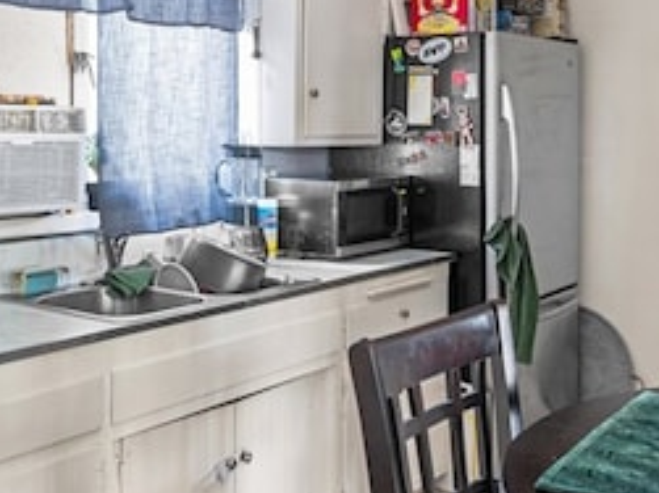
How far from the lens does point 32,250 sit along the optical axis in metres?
2.69

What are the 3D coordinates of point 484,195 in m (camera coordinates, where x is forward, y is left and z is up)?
(3.42, -0.59, 0.20)

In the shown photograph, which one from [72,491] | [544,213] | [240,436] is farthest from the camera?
[544,213]

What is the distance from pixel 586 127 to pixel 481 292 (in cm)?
118

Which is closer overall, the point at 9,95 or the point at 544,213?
the point at 9,95

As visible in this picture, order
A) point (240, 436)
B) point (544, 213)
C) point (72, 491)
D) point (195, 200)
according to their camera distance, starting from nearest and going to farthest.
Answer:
point (72, 491) → point (240, 436) → point (195, 200) → point (544, 213)

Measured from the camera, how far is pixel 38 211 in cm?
263

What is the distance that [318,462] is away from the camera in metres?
2.87

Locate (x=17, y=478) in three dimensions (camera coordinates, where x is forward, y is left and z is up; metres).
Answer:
(2.03, 0.68, -0.49)

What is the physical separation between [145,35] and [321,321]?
110 centimetres

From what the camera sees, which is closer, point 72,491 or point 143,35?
point 72,491

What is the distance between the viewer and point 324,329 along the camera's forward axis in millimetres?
2822

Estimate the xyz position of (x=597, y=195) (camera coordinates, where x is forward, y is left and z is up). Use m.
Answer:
(4.18, -1.24, 0.24)

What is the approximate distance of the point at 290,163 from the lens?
3.59 meters

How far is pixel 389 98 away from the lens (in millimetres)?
3636

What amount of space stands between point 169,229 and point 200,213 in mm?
158

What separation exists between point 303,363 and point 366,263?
0.53m

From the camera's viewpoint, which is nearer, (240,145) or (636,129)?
(240,145)

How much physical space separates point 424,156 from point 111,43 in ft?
4.36

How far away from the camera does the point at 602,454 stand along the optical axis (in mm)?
1358

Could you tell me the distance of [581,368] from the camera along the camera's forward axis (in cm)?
429

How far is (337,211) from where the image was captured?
10.4ft

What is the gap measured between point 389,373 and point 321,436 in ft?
4.53
